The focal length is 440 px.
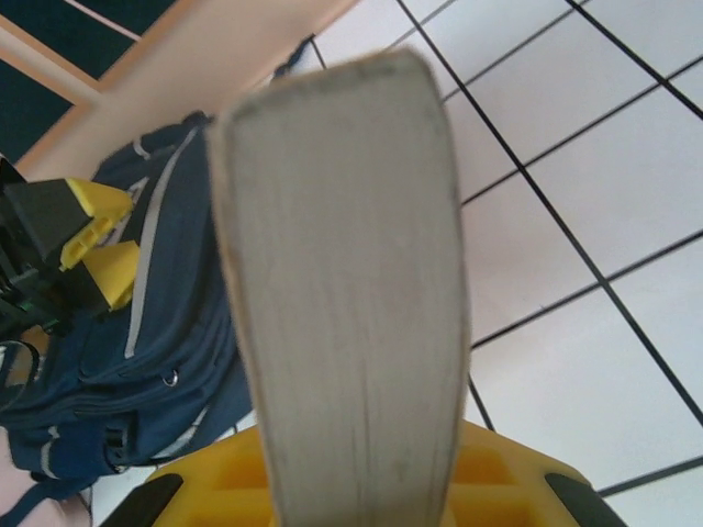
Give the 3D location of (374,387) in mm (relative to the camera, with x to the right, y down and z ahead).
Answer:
(3, 15, 53)

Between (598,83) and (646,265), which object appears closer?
(646,265)

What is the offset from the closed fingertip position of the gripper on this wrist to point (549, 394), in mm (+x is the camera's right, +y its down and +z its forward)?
(115, 40, 161)

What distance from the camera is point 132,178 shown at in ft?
1.617

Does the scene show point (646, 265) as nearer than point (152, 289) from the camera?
Yes

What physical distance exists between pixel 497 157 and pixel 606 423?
193 millimetres

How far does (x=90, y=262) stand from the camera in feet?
1.133

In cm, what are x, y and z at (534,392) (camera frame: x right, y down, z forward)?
(11.0, 7.5, 25.9)

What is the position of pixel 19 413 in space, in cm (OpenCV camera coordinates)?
(-31.9, 14.0, 41.3)

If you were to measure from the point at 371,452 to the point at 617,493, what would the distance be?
0.237m

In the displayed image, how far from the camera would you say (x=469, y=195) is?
0.326 metres

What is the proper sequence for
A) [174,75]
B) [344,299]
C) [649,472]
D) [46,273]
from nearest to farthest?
[344,299] → [649,472] → [46,273] → [174,75]

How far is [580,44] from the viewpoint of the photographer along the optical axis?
1.052 ft

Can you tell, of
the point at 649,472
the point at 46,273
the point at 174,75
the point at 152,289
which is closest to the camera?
the point at 649,472

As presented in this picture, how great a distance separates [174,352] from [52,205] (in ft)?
0.393

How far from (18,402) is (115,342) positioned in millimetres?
170

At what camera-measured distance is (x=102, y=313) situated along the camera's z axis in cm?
33.7

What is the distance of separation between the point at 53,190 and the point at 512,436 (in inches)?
12.69

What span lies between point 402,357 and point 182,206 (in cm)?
32.0

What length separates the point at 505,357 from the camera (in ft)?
0.900

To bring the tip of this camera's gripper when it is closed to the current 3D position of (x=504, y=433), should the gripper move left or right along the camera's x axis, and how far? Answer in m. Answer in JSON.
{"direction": "right", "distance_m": 0.091}

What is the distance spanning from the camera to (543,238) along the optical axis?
0.943 feet

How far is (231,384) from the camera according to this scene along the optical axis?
303 mm

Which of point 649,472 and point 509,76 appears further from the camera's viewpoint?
point 509,76

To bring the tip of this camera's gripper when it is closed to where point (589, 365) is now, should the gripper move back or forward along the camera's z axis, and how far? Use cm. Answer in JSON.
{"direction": "forward", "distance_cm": 15.6}

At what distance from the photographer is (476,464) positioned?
69 mm

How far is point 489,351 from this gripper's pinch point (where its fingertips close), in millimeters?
208
